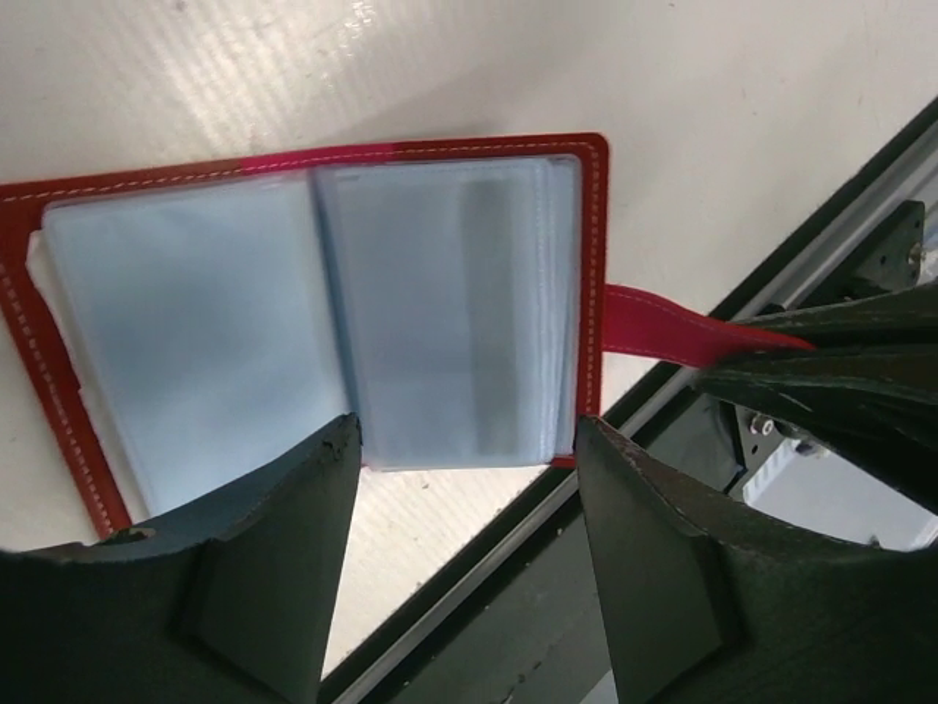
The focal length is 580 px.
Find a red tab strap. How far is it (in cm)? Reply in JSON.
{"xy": [660, 324], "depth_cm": 15.9}
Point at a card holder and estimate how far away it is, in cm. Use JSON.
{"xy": [309, 308], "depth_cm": 16.1}
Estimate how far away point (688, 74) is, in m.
0.223
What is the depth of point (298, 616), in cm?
9.7
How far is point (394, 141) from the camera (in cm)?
16.7
